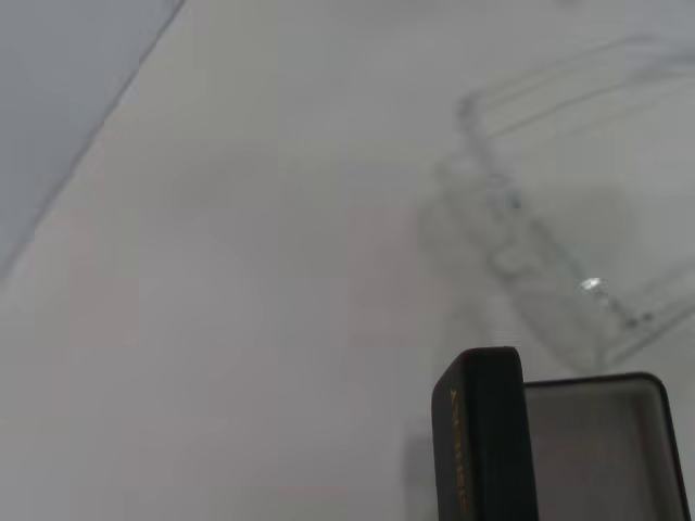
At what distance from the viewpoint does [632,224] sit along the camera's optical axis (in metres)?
0.338

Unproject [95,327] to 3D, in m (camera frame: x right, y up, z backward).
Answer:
(-0.146, -0.038, -0.398)

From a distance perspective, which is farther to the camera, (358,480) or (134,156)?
(134,156)

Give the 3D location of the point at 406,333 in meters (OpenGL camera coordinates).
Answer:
(0.034, -0.037, -0.343)

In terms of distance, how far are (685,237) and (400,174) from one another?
0.496 ft

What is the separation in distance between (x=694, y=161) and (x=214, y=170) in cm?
27.7

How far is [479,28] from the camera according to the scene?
1.386 feet

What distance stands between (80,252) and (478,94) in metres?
0.268

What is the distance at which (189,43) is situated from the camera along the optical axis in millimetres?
499

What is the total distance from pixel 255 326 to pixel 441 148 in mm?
148

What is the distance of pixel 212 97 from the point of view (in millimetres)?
466

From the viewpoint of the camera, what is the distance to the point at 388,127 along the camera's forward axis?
403mm

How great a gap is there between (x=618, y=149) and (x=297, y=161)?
18.3 cm

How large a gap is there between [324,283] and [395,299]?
1.66 inches

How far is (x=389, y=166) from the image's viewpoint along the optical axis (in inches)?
15.29

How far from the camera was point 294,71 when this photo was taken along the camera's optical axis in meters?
0.459

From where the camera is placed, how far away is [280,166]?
1.351 feet

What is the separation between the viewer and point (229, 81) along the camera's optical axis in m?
0.470

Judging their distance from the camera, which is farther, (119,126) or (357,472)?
(119,126)

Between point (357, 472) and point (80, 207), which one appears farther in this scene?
point (80, 207)

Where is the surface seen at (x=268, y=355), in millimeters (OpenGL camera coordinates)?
(-39, -50, -359)
